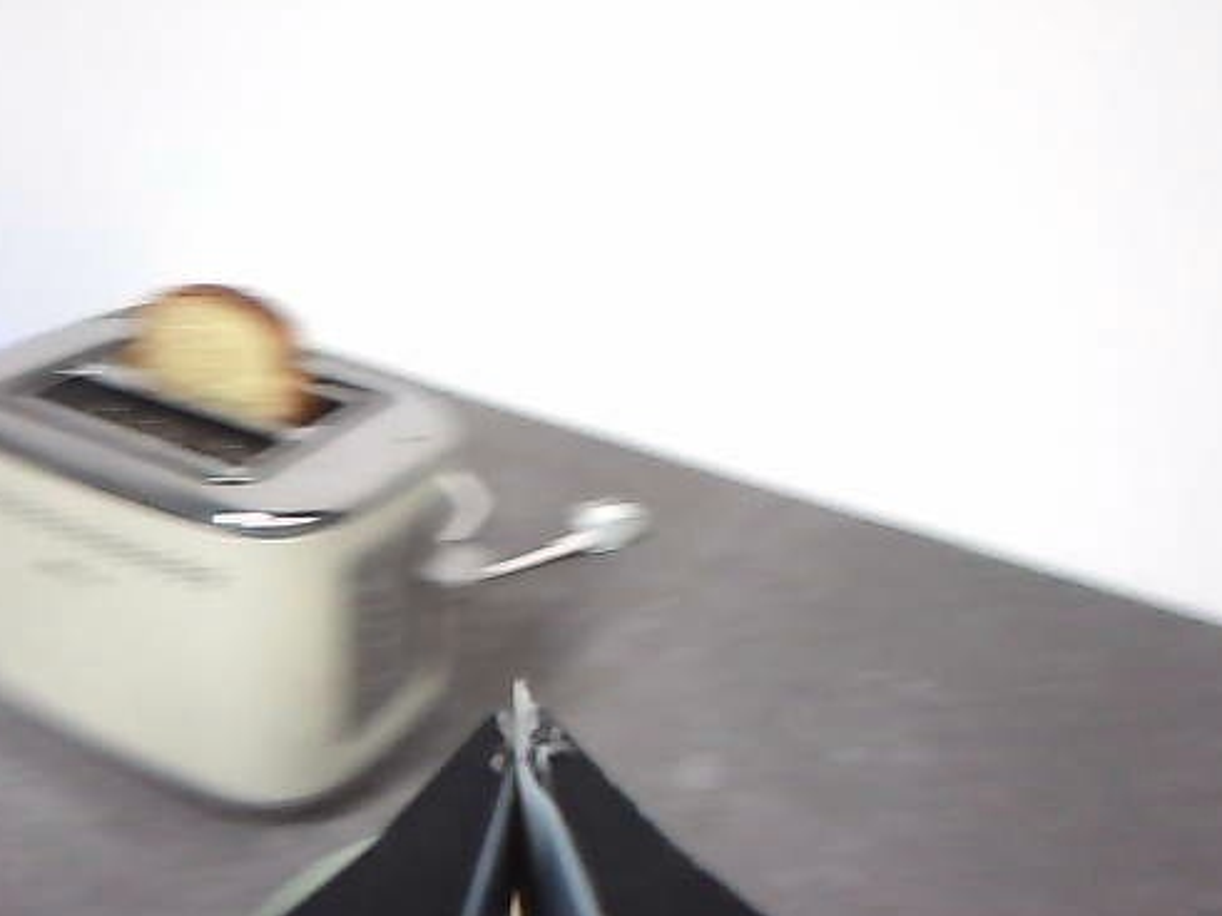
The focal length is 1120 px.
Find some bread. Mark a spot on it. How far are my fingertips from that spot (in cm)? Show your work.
Where the fingertips would meet: at (519, 740), depth ~ 13.4 cm
Bread: at (210, 342), depth ~ 53.0 cm
Forward = object depth - fingertip depth = 53.0 - 13.4 = 39.6 cm
Right of the fingertips ~ -14.6 cm
Down from the fingertips ~ -11.2 cm
Total distance = sqrt(forward**2 + right**2 + down**2) = sqrt(39.6**2 + (-14.6)**2 + (-11.2)**2) = 43.7 cm
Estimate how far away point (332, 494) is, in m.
0.476
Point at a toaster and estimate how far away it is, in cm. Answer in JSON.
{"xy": [210, 591], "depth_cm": 48.7}
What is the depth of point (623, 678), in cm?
67.2
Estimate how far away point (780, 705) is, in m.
0.658
